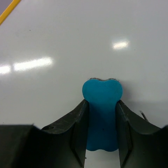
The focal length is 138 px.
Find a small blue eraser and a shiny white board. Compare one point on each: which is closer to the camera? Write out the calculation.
Small blue eraser: pixel (102, 92), depth ≈ 12.9 cm
Shiny white board: pixel (131, 35), depth ≈ 15.9 cm
Compare the depths: 12.9 < 15.9
Closer: small blue eraser
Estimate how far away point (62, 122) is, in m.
0.086
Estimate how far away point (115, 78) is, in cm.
16.2
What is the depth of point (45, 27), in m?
0.165
